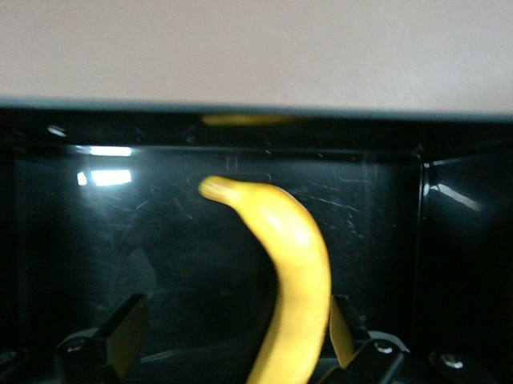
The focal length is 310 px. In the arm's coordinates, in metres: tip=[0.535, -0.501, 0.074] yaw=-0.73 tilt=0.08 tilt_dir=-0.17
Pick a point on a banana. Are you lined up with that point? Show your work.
Banana: at (282, 224)
Spot straight below the gripper: (239, 273)
Error right in the image ≈ 0.028 m
Error up in the image ≈ 0.042 m
Image right, in the arm's axes = (cos(yaw), sin(yaw)) = (cos(-0.73), sin(-0.73)) = (0.745, -0.667)
Image up, in the arm's axes = (-sin(yaw), cos(yaw)) = (0.667, 0.745)
Move = error right · image right + error up · image up = 0.028 · (0.745, -0.667) + 0.042 · (0.667, 0.745) = (0.049, 0.013) m
New position = tip + move = (0.535, -0.501) + (0.049, 0.013) = (0.584, -0.488) m
Distance to move = √(0.049² + 0.013²) = 0.051 m
Lined up (within 0.02 m)? 0.051 ≥ 0.02, so no
